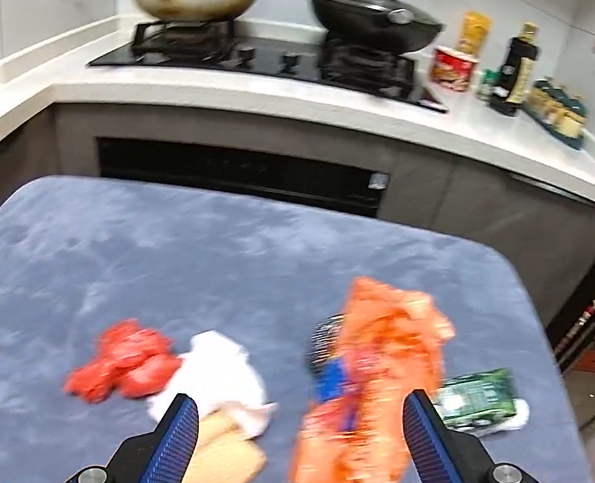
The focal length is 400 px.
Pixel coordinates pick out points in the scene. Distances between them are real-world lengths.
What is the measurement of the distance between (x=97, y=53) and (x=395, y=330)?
93.2cm

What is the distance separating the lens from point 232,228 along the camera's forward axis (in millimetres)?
443

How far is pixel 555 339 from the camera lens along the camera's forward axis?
98.6 centimetres

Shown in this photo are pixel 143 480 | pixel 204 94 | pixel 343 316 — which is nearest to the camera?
pixel 143 480

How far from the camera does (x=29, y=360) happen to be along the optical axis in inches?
10.39

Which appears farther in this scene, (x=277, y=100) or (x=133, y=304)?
(x=277, y=100)

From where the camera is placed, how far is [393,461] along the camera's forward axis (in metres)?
0.206

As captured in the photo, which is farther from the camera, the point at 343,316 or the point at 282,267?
the point at 282,267

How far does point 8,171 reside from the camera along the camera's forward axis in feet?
1.823

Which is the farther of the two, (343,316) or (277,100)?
(277,100)

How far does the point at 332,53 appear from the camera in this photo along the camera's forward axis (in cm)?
82.3

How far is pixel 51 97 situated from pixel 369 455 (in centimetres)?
77.8

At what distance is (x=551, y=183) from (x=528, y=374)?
540 mm

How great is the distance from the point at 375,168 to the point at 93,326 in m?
0.585

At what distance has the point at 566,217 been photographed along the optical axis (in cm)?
77.4

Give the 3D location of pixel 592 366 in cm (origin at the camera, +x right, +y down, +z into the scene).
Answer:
(96.9, 37.5, 100.3)

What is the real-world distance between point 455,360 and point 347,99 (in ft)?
1.675

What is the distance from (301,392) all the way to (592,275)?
970 millimetres

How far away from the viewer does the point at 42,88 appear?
23.45 inches

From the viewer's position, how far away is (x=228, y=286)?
0.374 metres

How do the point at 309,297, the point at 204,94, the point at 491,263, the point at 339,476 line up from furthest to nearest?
the point at 204,94
the point at 491,263
the point at 309,297
the point at 339,476

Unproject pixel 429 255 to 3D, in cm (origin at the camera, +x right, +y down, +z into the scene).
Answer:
(16.1, 1.5, 47.3)

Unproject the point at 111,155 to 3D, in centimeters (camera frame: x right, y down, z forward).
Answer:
(-37.2, -18.2, 74.0)
